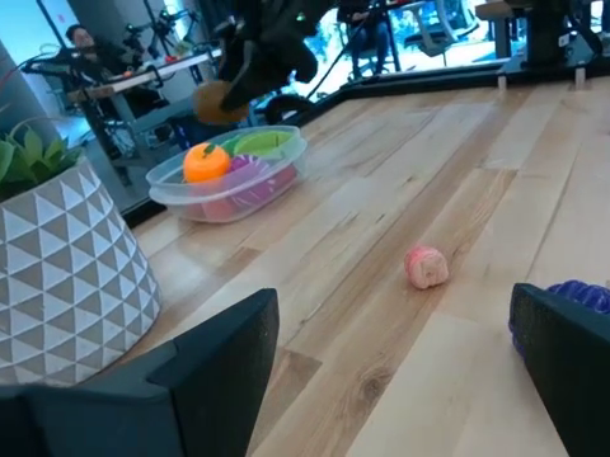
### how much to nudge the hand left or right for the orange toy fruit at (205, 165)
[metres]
left 0.170 metres

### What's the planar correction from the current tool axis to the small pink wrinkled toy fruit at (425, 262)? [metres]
right 0.034 metres, then down 0.053 metres

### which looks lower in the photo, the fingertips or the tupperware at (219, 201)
the fingertips

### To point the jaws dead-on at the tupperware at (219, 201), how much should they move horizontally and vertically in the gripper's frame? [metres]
left 0.151 metres, then down 0.058 metres

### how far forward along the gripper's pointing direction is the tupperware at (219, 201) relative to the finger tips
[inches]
about 12.3 inches

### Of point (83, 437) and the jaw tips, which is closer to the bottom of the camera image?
point (83, 437)

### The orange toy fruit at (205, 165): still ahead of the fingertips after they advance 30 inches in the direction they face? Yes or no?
no

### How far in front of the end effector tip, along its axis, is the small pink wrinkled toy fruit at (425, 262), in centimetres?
about 14.6 centimetres

